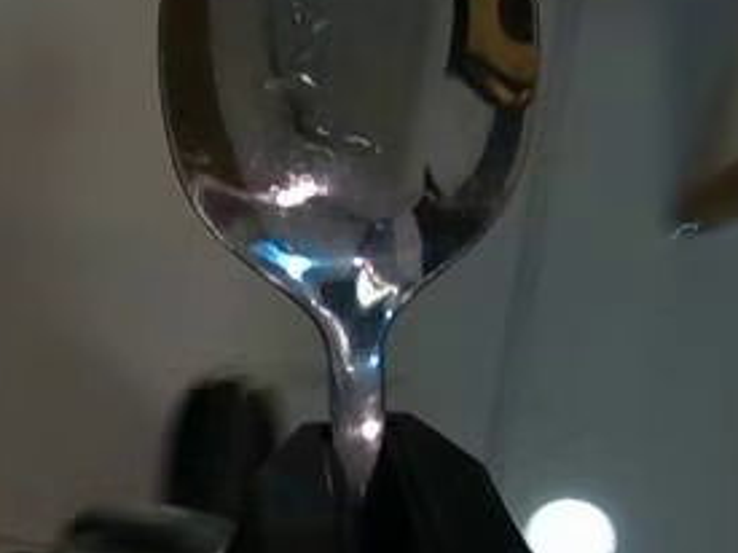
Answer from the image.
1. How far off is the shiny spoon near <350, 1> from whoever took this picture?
12.1cm
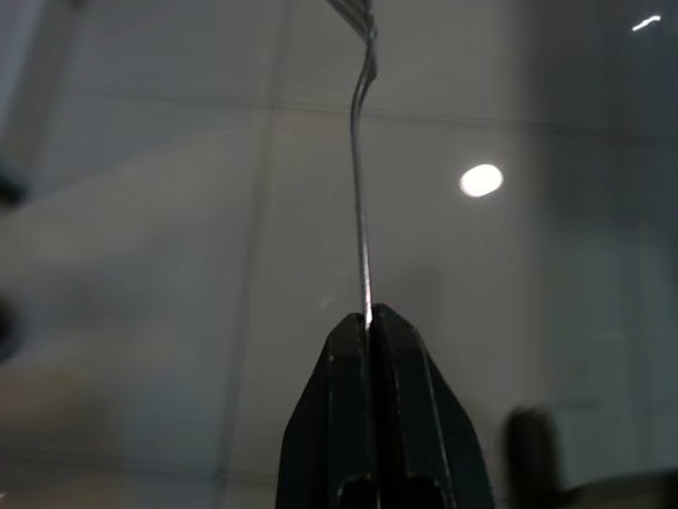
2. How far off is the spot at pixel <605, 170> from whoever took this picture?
85.1cm
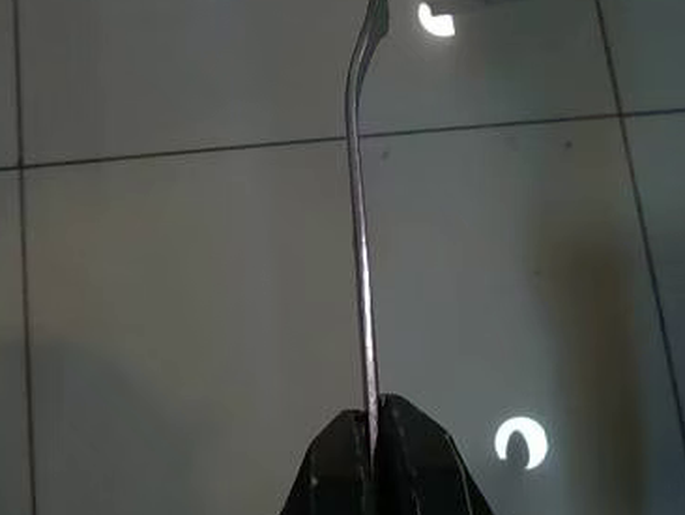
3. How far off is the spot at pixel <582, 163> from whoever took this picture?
79.7cm
